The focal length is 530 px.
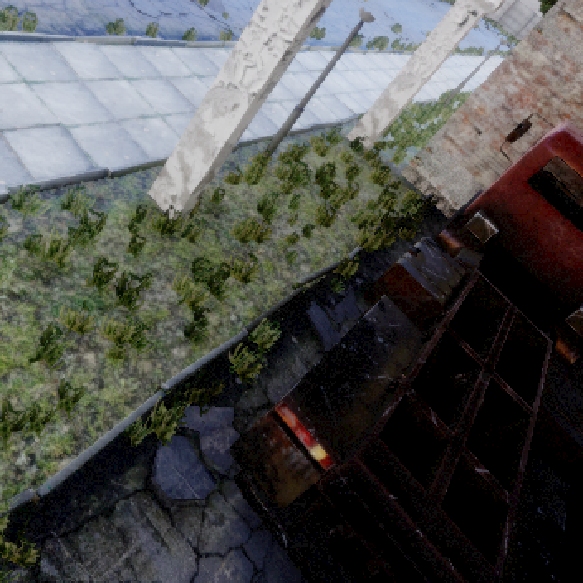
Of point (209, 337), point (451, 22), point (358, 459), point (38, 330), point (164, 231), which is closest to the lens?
point (358, 459)

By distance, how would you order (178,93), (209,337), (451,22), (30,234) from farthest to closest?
(451,22)
(178,93)
(209,337)
(30,234)

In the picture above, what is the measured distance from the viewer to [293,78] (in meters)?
13.5

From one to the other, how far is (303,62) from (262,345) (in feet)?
35.3

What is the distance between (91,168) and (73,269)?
1855mm

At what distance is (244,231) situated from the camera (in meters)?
7.94

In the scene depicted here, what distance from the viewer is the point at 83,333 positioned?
560 cm

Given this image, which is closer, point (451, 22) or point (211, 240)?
point (211, 240)

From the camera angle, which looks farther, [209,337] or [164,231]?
[164,231]

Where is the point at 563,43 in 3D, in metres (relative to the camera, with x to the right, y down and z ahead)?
(5.74, -5.24, 10.67)

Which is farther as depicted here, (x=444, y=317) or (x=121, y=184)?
(x=121, y=184)

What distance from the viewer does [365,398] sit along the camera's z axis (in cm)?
533

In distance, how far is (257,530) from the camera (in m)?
5.58

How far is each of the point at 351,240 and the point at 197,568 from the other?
6.24 m

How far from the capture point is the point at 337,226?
9988mm

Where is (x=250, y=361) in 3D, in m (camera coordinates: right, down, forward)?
(-0.49, 0.76, 6.40)

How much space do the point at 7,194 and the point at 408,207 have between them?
8.43 m

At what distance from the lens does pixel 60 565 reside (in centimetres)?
445

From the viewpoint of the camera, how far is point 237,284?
746 centimetres

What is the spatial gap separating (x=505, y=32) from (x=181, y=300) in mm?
69720

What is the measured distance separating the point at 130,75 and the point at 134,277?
515 cm

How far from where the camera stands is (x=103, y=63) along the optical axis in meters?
8.78

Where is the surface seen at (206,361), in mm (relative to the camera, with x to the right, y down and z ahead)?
(-977, 741, 6182)
